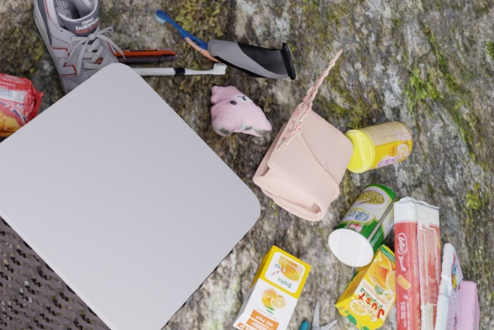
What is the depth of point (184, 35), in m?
1.159
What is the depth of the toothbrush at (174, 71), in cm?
112.3
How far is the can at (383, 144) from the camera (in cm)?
120.3
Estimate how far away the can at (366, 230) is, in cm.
112.4
